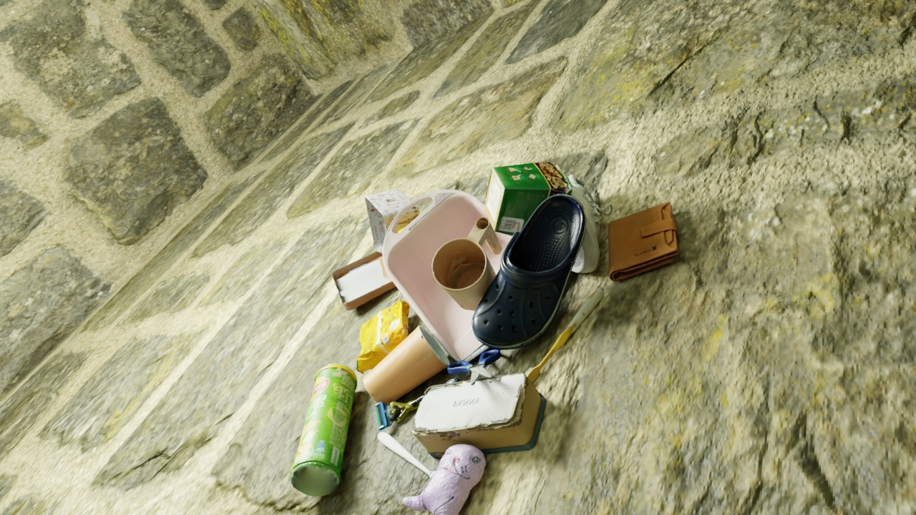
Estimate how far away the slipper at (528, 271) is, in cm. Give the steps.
Opposite edges: (570, 195), (496, 348)
Real size parallel to the image plane ≈ 24.5 cm
Size in the image = √((570 − 496)² + (348 − 195)²) = 170 px
Focal length ≈ 660 px
Distance = focal length × real size / size in the image = 660 × 24.5 / 170 = 95.1 cm
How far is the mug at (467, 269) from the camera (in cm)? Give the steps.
Opposite edges: (440, 286), (496, 233)
Real size parallel to the image plane ≈ 11.8 cm
Size in the image = √((496 − 440)² + (286 − 233)²) = 77 px
Distance = focal length × real size / size in the image = 660 × 11.8 / 77 = 101.1 cm
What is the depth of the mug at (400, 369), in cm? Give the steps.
Opposite edges: (371, 397), (437, 341)
Real size parallel to the image plane ≈ 13.4 cm
Size in the image = √((437 − 371)² + (397 − 341)²) = 87 px
Distance = focal length × real size / size in the image = 660 × 13.4 / 87 = 101.7 cm
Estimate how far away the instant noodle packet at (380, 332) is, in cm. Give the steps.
Opposite edges: (357, 358), (408, 311)
Real size parallel to the image plane ≈ 12.5 cm
Size in the image = √((408 − 357)² + (358 − 311)²) = 69 px
Distance = focal length × real size / size in the image = 660 × 12.5 / 69 = 119.6 cm
